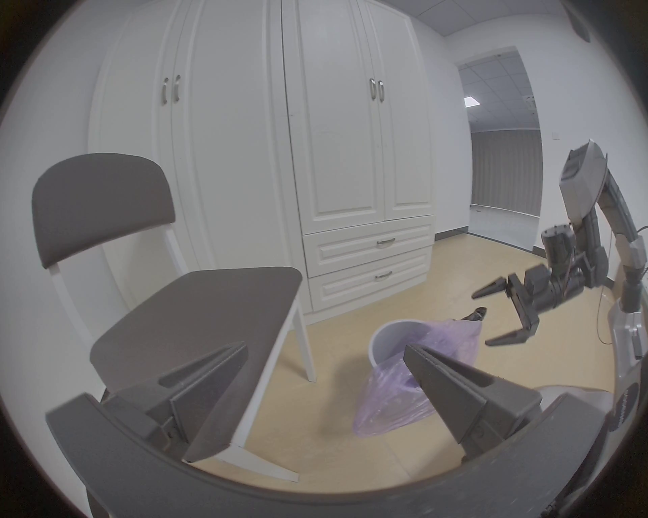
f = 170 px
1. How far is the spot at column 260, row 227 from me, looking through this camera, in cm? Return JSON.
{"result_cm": 59.3}
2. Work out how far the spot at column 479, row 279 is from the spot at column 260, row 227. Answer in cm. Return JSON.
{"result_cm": 140.9}
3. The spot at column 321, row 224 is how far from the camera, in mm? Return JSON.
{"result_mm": 673}
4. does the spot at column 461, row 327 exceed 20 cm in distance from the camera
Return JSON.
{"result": true}
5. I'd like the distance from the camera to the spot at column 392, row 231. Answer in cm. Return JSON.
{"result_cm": 81.0}
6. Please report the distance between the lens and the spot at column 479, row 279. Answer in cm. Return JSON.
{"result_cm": 98.6}
